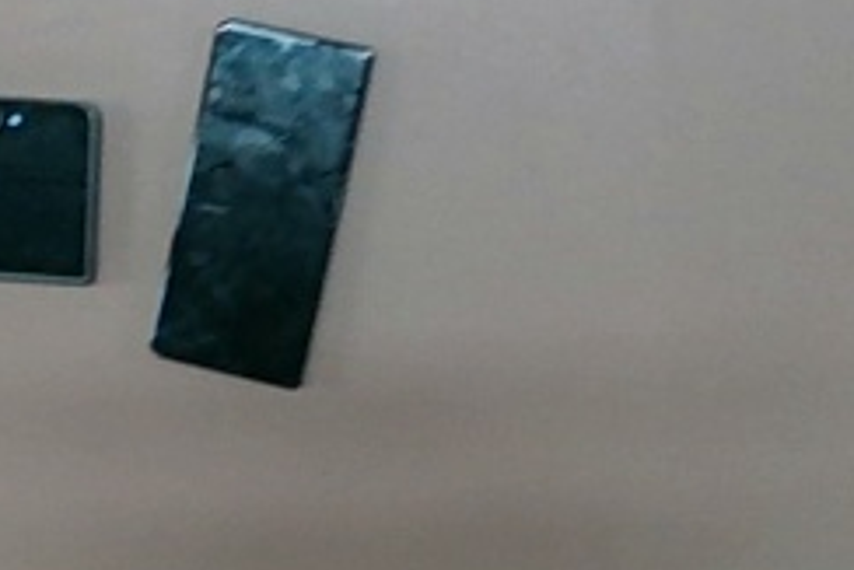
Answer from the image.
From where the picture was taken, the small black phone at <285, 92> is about 0.60 meters away.
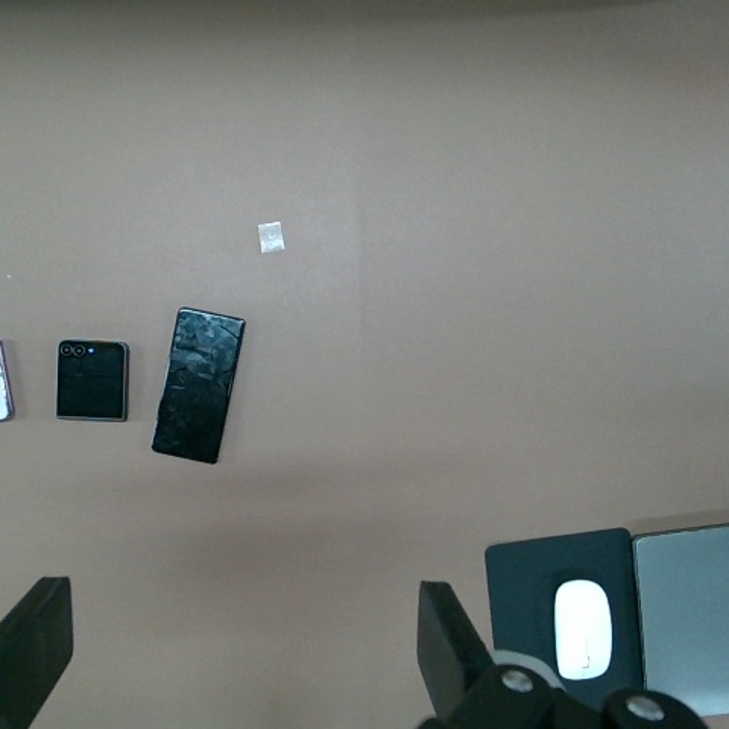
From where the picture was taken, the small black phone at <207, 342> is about 0.62 meters away.
